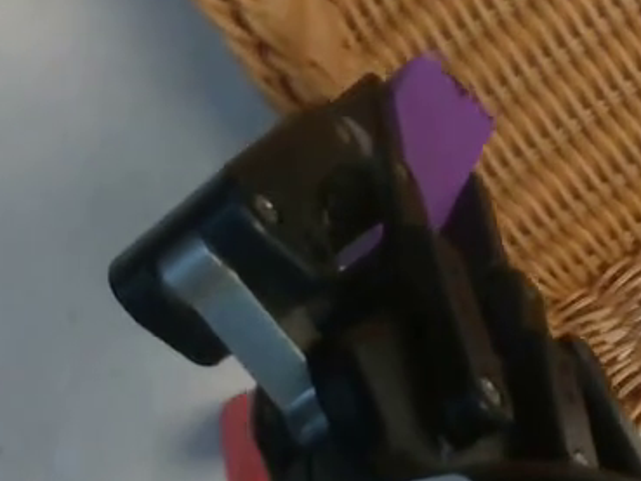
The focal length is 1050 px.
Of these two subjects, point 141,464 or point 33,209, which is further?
point 141,464

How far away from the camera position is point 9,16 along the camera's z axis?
1.145 ft

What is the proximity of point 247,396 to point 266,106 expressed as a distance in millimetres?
119

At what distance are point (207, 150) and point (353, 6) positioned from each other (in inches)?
2.85

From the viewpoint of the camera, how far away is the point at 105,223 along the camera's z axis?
385 mm

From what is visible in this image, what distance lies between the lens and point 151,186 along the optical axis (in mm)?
382

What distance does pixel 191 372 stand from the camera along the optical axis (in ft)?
1.370

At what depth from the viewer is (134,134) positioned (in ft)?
1.224

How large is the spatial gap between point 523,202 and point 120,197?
0.483 feet

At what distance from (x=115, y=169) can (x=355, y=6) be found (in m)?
0.101

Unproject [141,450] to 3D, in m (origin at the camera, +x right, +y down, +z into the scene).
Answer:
(-0.074, 0.087, 0.429)

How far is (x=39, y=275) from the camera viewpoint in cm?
38.8

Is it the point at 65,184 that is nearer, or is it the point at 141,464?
the point at 65,184

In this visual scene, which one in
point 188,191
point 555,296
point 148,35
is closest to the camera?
point 148,35

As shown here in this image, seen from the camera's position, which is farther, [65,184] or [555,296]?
[555,296]

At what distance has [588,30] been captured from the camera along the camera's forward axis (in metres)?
0.374

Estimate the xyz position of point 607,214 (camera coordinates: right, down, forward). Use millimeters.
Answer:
(106, -9, 406)

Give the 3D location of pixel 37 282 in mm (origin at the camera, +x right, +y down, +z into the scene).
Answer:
(-106, 15, 389)

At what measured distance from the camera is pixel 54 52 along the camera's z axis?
0.356 metres

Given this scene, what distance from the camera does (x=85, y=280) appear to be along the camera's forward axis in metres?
0.393

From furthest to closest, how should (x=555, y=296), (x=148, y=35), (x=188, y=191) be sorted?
(x=555, y=296)
(x=188, y=191)
(x=148, y=35)

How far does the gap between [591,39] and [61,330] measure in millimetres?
218

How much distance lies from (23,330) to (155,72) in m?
0.112
